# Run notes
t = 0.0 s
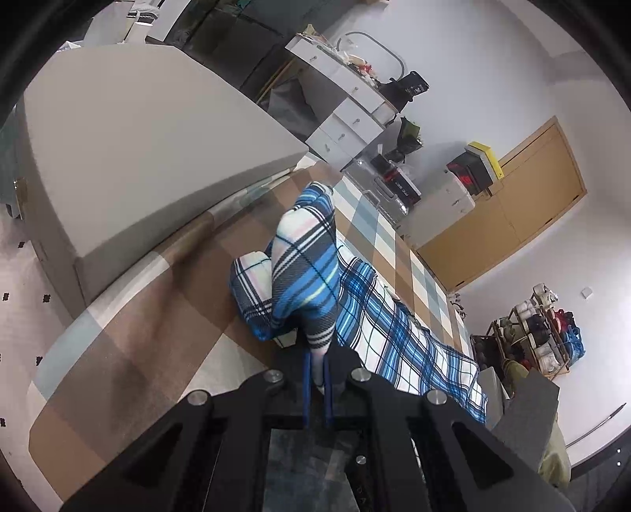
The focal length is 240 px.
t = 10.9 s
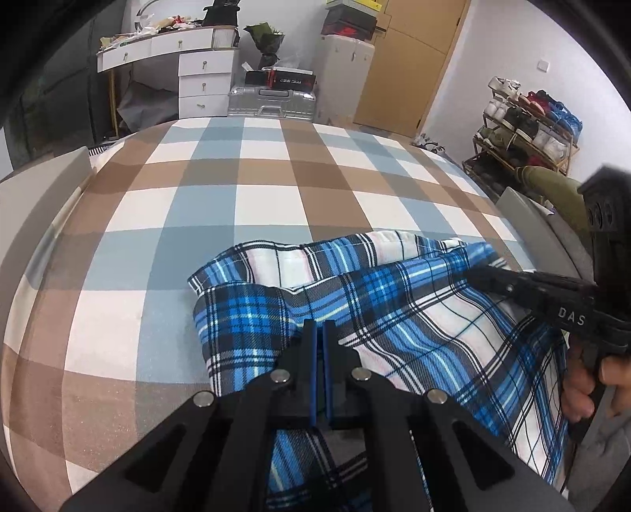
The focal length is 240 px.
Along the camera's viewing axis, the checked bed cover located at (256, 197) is 21.9 cm out.
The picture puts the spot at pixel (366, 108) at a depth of 168.1 cm.
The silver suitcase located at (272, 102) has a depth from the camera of 102.3 cm.
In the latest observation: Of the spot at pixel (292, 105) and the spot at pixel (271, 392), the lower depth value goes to the spot at pixel (271, 392).
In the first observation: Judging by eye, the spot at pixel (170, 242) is 15.6 cm from the camera.
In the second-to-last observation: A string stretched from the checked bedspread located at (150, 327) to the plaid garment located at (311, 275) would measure 11.5 cm.
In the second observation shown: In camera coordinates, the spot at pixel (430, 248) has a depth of 18.2 cm.
